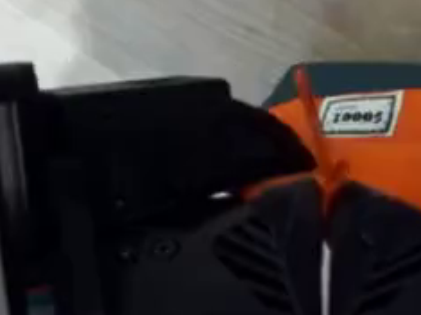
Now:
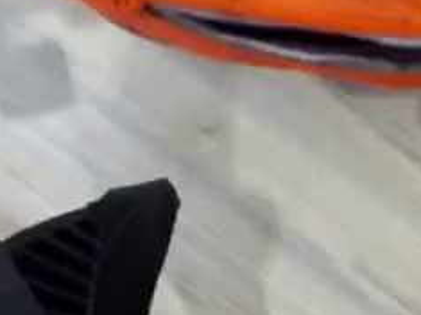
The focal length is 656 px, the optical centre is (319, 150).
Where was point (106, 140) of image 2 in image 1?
out of view
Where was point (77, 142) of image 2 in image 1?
out of view
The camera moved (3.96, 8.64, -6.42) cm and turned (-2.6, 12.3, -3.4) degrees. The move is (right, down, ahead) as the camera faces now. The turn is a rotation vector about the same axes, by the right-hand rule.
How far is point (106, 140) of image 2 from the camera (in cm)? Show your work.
In image 1: out of view, so can't triangulate
Depth by eye ≈ 44.5 cm
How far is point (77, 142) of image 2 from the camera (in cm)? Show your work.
In image 1: out of view, so can't triangulate
Depth by eye ≈ 45.1 cm
